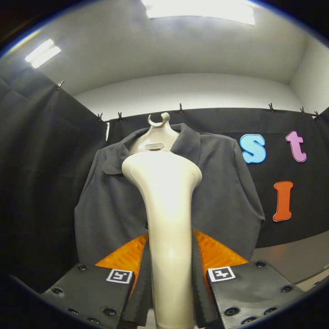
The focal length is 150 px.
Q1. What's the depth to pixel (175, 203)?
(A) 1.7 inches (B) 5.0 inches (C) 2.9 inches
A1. (B) 5.0 inches

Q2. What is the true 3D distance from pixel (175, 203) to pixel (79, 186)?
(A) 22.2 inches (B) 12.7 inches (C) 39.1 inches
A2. (C) 39.1 inches

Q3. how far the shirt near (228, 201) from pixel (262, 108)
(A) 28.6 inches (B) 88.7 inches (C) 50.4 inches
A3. (C) 50.4 inches

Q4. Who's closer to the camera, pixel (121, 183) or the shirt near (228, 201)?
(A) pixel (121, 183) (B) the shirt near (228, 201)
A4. (B) the shirt near (228, 201)

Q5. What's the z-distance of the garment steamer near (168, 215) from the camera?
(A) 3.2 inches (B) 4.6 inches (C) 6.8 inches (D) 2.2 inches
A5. (B) 4.6 inches

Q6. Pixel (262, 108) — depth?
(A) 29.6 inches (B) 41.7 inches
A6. (B) 41.7 inches

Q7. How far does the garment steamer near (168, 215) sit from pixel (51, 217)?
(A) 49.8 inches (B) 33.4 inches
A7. (B) 33.4 inches

